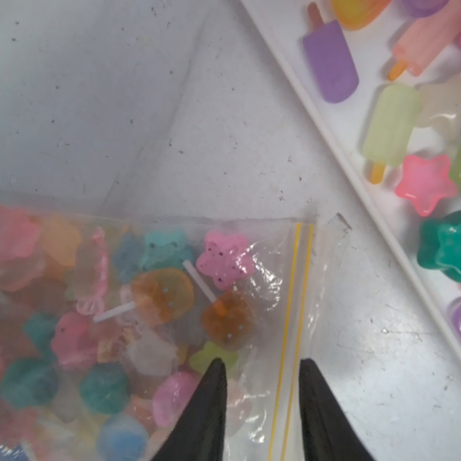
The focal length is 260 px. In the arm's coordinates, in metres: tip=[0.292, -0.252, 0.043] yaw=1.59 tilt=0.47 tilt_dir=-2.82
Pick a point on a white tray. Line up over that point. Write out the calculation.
White tray: at (388, 215)
Going straight down, the gripper lands at: (273, 347)
Offset right in the picture: about 0.046 m
Offset up in the picture: about 0.054 m
Picture right, in the arm's axes = (cos(yaw), sin(yaw)) = (cos(1.59), sin(1.59)) = (-0.019, 1.000)
Picture up, in the arm's axes = (-sin(yaw), cos(yaw)) = (-1.000, -0.019)
Move = offset right * picture right + offset up * picture up = 0.046 * (-0.019, 1.000) + 0.054 * (-1.000, -0.019) = (-0.055, 0.045) m
Target = tip + move = (0.292, -0.252) + (-0.055, 0.045) = (0.237, -0.207) m
Length of the move = sqrt((-0.055)^2 + 0.045^2) = 0.071 m
Lined up to begin with (within 0.02 m)? 0.071 >= 0.02, so no
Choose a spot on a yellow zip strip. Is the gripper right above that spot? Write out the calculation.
Yellow zip strip: at (288, 301)
Going straight down, the gripper lands at: (273, 347)
Offset right in the picture: about 0.006 m
Offset up in the picture: about 0.020 m
Picture right, in the arm's axes = (cos(yaw), sin(yaw)) = (cos(1.59), sin(1.59)) = (-0.019, 1.000)
Picture up, in the arm's axes = (-sin(yaw), cos(yaw)) = (-1.000, -0.019)
Move = offset right * picture right + offset up * picture up = 0.006 * (-0.019, 1.000) + 0.020 * (-1.000, -0.019) = (-0.020, 0.006) m
Target = tip + move = (0.292, -0.252) + (-0.020, 0.006) = (0.272, -0.246) m
Length of the move = sqrt((-0.020)^2 + 0.006^2) = 0.021 m
Lined up (within 0.02 m)? 0.021 >= 0.02, so no
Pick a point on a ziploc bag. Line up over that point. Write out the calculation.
Ziploc bag: at (83, 315)
Going straight down, the gripper lands at: (273, 347)
Offset right in the picture: about -0.081 m
Offset up in the picture: about 0.016 m
Picture right, in the arm's axes = (cos(yaw), sin(yaw)) = (cos(1.59), sin(1.59)) = (-0.019, 1.000)
Picture up, in the arm's axes = (-sin(yaw), cos(yaw)) = (-1.000, -0.019)
Move = offset right * picture right + offset up * picture up = -0.081 * (-0.019, 1.000) + 0.016 * (-1.000, -0.019) = (-0.014, -0.081) m
Target = tip + move = (0.292, -0.252) + (-0.014, -0.081) = (0.278, -0.333) m
Length of the move = sqrt((-0.014)^2 + (-0.081)^2) = 0.082 m
Lined up to begin with (within 0.02 m)? 0.082 >= 0.02, so no
